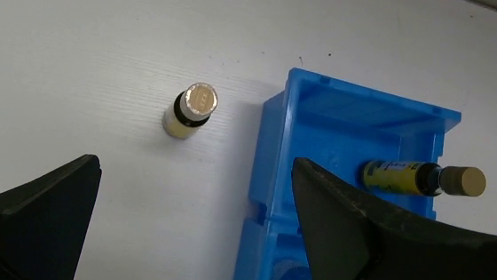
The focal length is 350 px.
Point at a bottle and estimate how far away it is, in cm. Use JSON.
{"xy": [421, 179], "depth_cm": 36.6}
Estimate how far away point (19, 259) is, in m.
0.088
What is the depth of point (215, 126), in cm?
44.3
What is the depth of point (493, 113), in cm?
52.8
